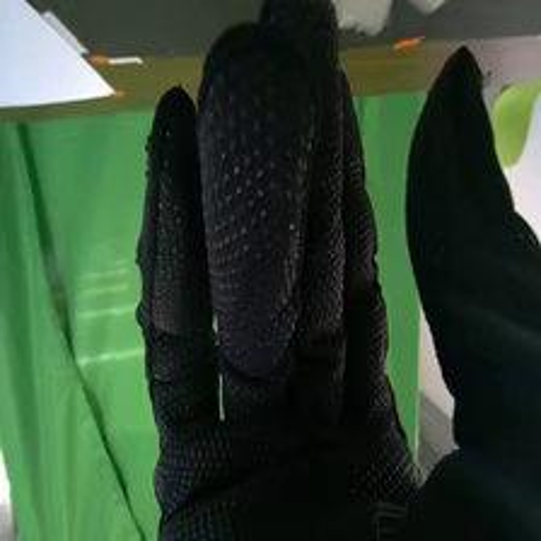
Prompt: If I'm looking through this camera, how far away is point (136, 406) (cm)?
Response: 122.0 centimeters.

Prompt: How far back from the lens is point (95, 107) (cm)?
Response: It's about 29.1 centimeters away.

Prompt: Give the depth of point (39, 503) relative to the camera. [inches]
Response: 45.2 inches from the camera.

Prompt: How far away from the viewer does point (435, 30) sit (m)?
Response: Roughly 0.236 meters.

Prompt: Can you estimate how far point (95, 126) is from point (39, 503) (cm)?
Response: They're about 92.5 centimeters apart.

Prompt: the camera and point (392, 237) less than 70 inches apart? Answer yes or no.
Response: Yes

